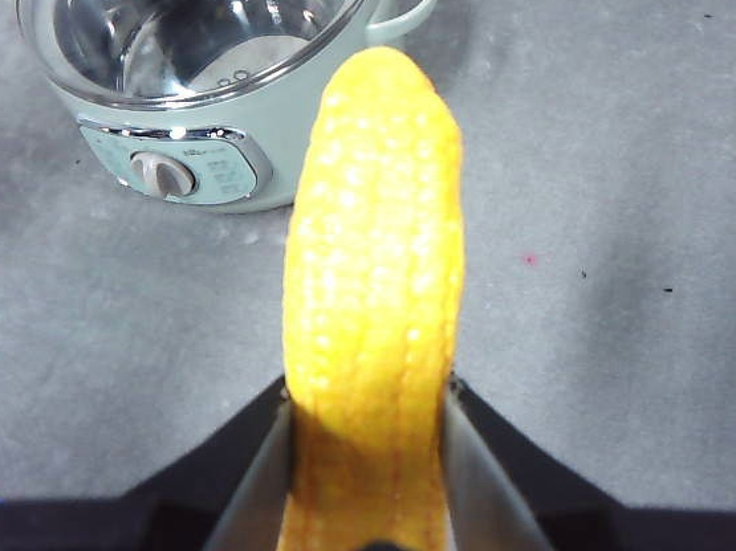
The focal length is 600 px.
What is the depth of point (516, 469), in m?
0.091
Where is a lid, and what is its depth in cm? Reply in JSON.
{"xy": [150, 32], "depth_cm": 47.7}
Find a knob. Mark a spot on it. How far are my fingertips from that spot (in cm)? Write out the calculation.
Where the fingertips would meet: at (380, 418), depth: about 12.3 cm
Knob: at (166, 176), depth: about 37.0 cm
Ahead = object depth - fingertip depth = 37.0 - 12.3 = 24.7 cm
Right of the fingertips: about -13.0 cm
Down from the fingertips: about -9.0 cm
Total distance = sqrt(ahead^2 + right^2 + down^2) = sqrt(24.7^2 + (-13.0)^2 + (-9.0)^2) = 29.3 cm
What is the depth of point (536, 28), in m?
0.493
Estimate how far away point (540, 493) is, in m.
0.084
